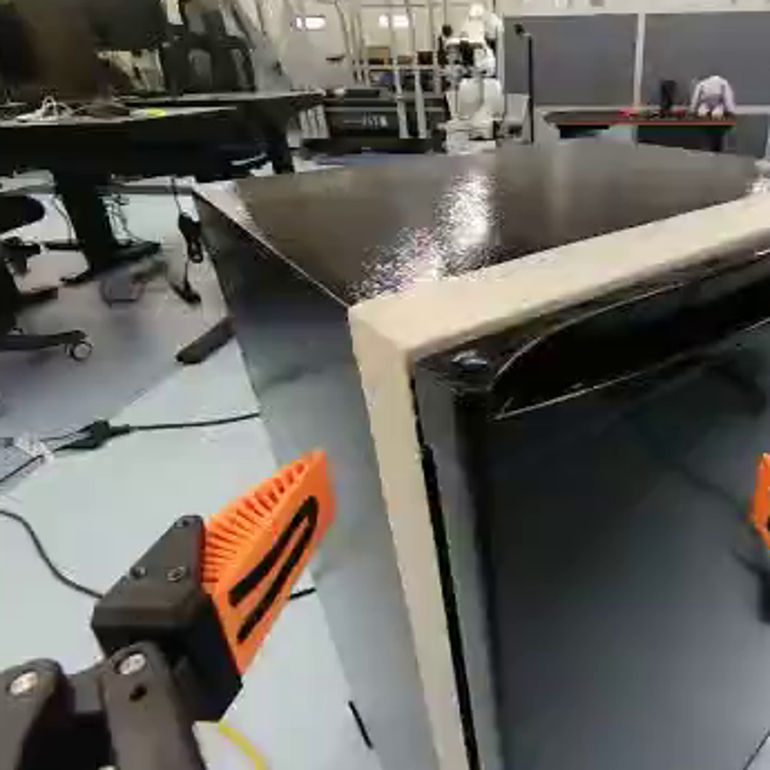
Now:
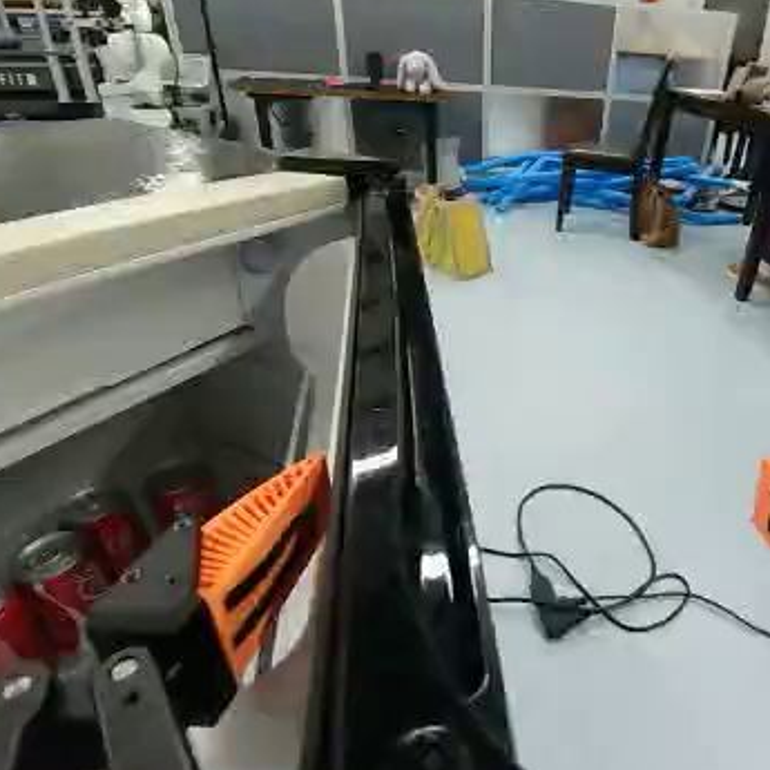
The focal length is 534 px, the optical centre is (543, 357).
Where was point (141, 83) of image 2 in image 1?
[478, 120]
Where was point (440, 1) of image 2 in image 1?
[743, 25]
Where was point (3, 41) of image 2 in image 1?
[367, 90]
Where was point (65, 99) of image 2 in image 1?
[405, 136]
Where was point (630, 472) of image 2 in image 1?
out of view
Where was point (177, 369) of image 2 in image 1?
hidden
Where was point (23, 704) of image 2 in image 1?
on the gripper
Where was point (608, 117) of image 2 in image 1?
out of view
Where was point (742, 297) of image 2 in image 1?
out of view
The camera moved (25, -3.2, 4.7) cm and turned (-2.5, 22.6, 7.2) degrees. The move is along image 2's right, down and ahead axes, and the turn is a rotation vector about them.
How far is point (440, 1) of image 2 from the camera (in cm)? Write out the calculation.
Match in image 1: (743, 25)
Lens distortion: small
Corrected for the turn = (743, 25) rotated by (2.5, -22.6, -7.2) degrees = (484, 1)
Parallax in x = 484 − 440 = 44 px
Pixels from centre = 484 − 543 = -59 px
Depth = (focal length × move right − pixels from centre × move ahead) / parallax = (534 × 25 − (-59) × 4.7) / 44 = (13350 − (-277.3)) / 44 = 13627.3 / 44 = 309.7 cm
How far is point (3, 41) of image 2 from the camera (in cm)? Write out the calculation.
Match in image 1: (367, 90)
Lens distortion: too large to triangulate
Depth by eye ≈ 418.6 cm
